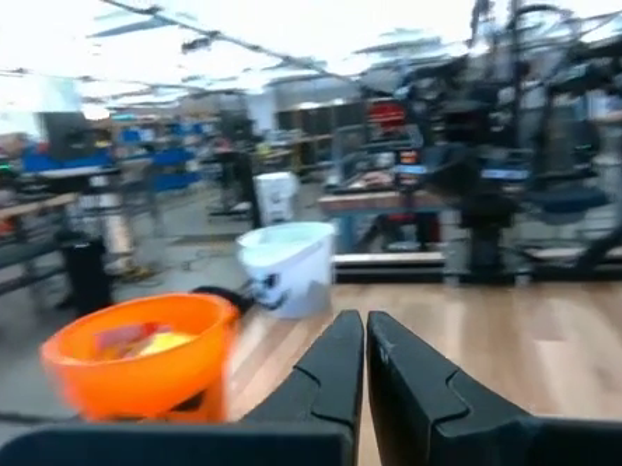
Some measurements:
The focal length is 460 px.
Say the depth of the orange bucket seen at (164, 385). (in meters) about 0.343 m
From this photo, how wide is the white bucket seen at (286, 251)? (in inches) about 4.8 in
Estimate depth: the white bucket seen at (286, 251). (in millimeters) about 612 mm
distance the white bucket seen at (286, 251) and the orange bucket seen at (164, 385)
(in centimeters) about 29.7 cm
